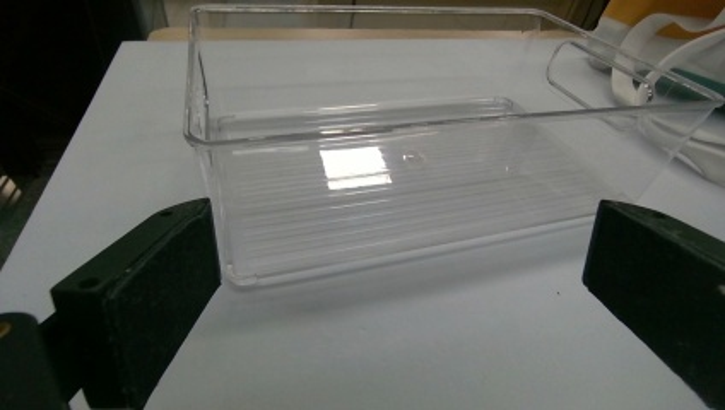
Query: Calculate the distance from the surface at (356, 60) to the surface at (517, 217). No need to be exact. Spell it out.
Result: One hundred seventy-six millimetres.
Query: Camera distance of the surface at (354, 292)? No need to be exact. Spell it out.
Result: One hundred eighty-three millimetres.
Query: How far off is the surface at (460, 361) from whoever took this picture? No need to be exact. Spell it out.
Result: One hundred sixty-one millimetres.
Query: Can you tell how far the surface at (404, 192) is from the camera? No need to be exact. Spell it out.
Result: Two hundred thirty-seven millimetres.
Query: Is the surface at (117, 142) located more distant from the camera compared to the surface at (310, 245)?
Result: Yes.
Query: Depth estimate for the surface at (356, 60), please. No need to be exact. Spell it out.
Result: Three hundred millimetres.
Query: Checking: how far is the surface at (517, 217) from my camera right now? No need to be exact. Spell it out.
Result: Two hundred twenty-seven millimetres.
